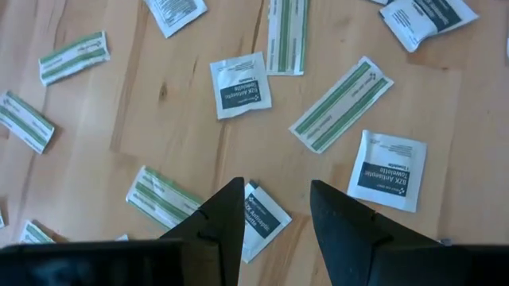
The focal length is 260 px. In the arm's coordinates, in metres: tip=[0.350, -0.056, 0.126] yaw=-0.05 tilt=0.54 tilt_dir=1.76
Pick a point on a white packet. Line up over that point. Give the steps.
White packet: pixel (386, 178)
Where the gripper would land: (288, 190)
Gap right in the image ≈ 0.080 m
Gap up in the image ≈ 0.009 m
Image right, in the arm's axes = (cos(yaw), sin(yaw)) = (cos(-0.05), sin(-0.05)) = (0.999, -0.050)
Image up, in the arm's axes = (-sin(yaw), cos(yaw)) = (0.050, 0.999)
Move = gap right × image right + gap up × image up = 0.080 × (0.999, -0.050) + 0.009 × (0.050, 0.999) = (0.080, 0.005) m
Target = tip + move = (0.350, -0.056) + (0.080, 0.005) = (0.430, -0.051) m
Distance to move = √(0.080² + 0.005²) = 0.080 m
Lined up already (within 0.02 m)? 0.080 ≥ 0.02, so no
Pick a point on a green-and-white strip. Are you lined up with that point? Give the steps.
Green-and-white strip: pixel (361, 86)
Where the gripper would land: (288, 190)
Gap right in the image ≈ 0.065 m
Gap up in the image ≈ 0.086 m
Image right, in the arm's axes = (cos(yaw), sin(yaw)) = (cos(-0.05), sin(-0.05)) = (0.999, -0.050)
Image up, in the arm's axes = (-sin(yaw), cos(yaw)) = (0.050, 0.999)
Move = gap right × image right + gap up × image up = 0.065 × (0.999, -0.050) + 0.086 × (0.050, 0.999) = (0.069, 0.083) m
Target = tip + move = (0.350, -0.056) + (0.069, 0.083) = (0.419, 0.027) m
Distance to move = √(0.069² + 0.083²) = 0.108 m
Lined up (within 0.02 m)? 0.108 ≥ 0.02, so no
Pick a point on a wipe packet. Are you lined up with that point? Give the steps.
Wipe packet: pixel (417, 19)
Where the gripper would land: (288, 190)
Gap right in the image ≈ 0.112 m
Gap up in the image ≈ 0.140 m
Image right, in the arm's axes = (cos(yaw), sin(yaw)) = (cos(-0.05), sin(-0.05)) = (0.999, -0.050)
Image up, in the arm's axes = (-sin(yaw), cos(yaw)) = (0.050, 0.999)
Move = gap right × image right + gap up × image up = 0.112 × (0.999, -0.050) + 0.140 × (0.050, 0.999) = (0.119, 0.134) m
Target = tip + move = (0.350, -0.056) + (0.119, 0.134) = (0.469, 0.078) m
Distance to move = √(0.119² + 0.134²) = 0.179 m
Lined up (within 0.02 m)? 0.179 ≥ 0.02, so no
